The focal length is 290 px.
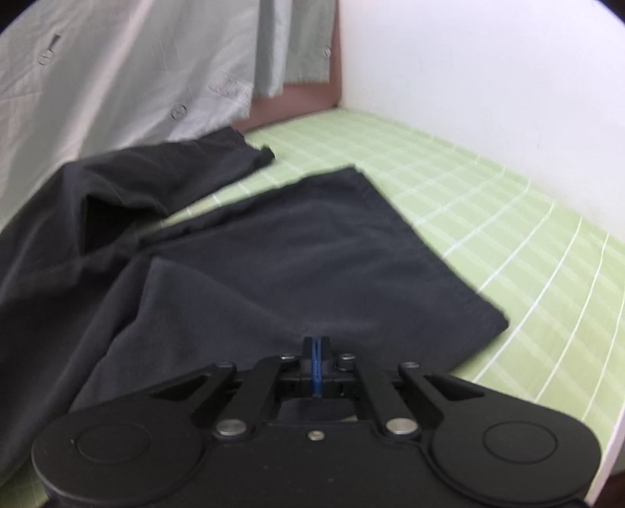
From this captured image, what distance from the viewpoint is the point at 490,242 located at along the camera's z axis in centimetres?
25.8

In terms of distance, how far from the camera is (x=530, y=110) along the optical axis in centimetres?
28.0

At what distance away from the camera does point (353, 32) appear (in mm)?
457

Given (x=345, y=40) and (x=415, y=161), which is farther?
(x=345, y=40)

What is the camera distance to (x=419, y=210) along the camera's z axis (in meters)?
0.303

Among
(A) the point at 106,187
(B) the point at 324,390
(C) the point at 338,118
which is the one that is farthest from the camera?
(C) the point at 338,118

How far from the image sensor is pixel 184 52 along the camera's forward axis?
370 mm

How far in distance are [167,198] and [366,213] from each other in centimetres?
25.0

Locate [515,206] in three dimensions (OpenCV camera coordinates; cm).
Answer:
(24.4, -8.1, 29.7)

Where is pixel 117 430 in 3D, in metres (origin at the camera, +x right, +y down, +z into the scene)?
(-0.044, 0.035, 0.046)

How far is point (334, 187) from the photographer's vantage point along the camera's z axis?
0.324 m

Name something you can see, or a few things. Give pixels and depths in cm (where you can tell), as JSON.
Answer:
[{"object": "black trousers", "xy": [312, 254]}, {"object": "white wall", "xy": [488, 98], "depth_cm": 32.9}]

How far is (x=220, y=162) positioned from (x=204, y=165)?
0.089 feet

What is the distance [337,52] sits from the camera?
518 millimetres

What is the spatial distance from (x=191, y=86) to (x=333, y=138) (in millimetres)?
287

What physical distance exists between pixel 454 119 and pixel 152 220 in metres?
0.488

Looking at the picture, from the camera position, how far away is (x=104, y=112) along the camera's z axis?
1.141ft

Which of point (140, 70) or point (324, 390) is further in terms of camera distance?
point (140, 70)
